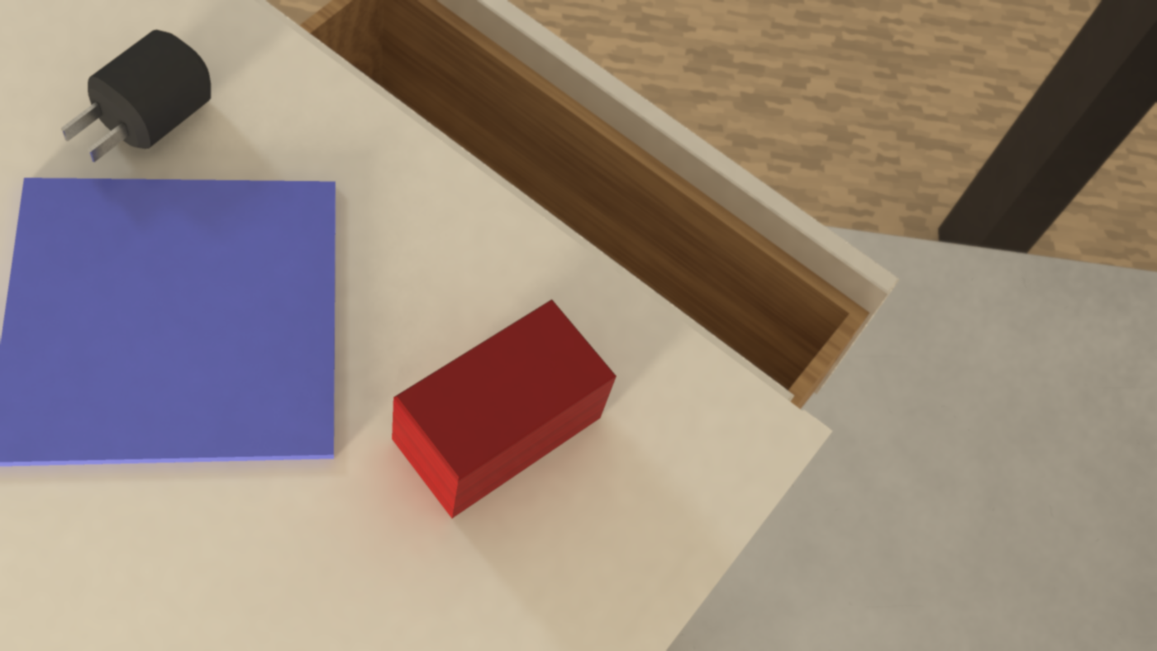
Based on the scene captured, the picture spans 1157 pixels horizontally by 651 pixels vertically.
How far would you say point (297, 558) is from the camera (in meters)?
0.393

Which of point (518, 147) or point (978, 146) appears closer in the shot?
point (518, 147)

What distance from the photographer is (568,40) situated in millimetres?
2188

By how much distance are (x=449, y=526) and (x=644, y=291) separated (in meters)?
0.121

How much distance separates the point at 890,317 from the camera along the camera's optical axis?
1140mm

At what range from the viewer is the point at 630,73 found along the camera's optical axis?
2.173 m

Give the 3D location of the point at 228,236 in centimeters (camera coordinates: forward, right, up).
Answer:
(43.9, -12.0, 3.0)

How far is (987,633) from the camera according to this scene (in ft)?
3.319

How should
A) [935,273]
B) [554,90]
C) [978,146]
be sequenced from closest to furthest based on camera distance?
[554,90]
[935,273]
[978,146]

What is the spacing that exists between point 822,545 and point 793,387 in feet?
1.365

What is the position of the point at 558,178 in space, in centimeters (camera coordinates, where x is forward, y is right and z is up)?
(76.4, -1.2, 8.7)

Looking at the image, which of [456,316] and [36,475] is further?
[456,316]

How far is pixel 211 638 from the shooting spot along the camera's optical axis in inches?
14.89

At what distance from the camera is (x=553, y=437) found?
0.409 m

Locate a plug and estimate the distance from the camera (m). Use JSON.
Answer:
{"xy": [144, 93], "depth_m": 0.434}

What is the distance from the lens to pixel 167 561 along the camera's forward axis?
387mm

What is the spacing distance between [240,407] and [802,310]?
36.9 cm

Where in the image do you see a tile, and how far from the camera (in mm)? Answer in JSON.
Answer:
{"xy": [169, 322], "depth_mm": 421}

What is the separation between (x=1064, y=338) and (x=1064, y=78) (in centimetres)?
68.3
